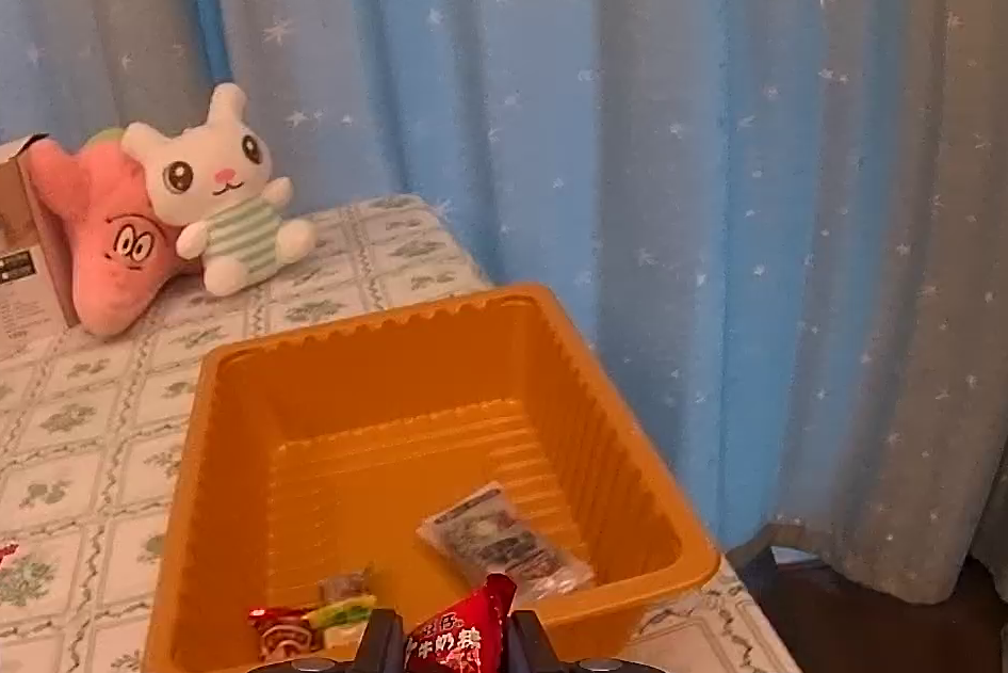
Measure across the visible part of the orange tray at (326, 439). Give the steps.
Actual span ~ 21.7 cm
Edges: (170, 509), (661, 460)
Span in the image = sqrt((661 - 170)**2 + (509 - 460)**2) = 493 px
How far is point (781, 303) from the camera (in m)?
1.023
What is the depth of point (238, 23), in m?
0.762
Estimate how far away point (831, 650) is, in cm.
117.4
